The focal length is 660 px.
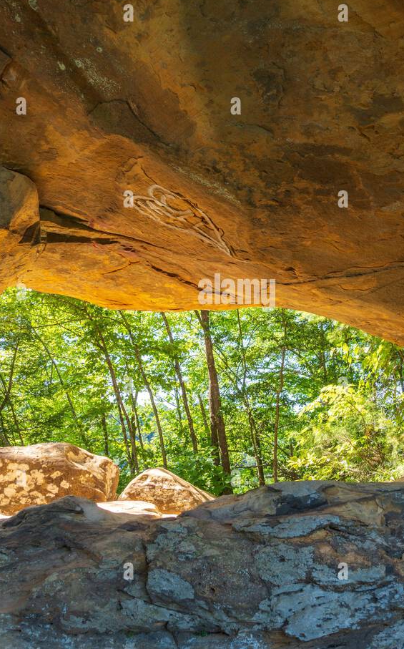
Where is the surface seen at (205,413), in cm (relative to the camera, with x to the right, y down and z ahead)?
(10, 225, 1686)

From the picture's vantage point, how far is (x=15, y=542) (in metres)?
4.35

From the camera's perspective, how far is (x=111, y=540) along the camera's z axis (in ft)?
14.3

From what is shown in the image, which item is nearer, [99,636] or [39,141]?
[99,636]

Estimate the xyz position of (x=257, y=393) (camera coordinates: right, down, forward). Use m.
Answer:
(1.36, 1.68, 16.26)

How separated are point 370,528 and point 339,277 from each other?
2064mm

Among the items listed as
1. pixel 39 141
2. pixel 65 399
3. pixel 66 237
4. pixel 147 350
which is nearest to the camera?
pixel 39 141

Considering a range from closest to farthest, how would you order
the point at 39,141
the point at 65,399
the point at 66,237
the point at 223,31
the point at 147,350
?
the point at 223,31
the point at 39,141
the point at 66,237
the point at 147,350
the point at 65,399

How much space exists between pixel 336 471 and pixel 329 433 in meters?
0.69

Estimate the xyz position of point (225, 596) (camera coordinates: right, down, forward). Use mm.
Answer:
(143, 1634, 3992)

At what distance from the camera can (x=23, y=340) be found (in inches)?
634

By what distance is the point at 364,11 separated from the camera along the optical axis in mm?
3447

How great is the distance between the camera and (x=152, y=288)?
667cm

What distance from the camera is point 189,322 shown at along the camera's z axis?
15763 millimetres

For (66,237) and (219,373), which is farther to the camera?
(219,373)

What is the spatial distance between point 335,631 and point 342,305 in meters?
3.03

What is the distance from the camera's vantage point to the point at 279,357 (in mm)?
15479

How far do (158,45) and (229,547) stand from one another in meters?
3.08

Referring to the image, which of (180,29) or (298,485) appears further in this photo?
(298,485)

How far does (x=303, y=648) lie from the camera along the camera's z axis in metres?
3.88

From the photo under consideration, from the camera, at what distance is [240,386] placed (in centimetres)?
1633

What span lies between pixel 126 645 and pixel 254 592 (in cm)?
81

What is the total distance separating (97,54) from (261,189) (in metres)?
1.36
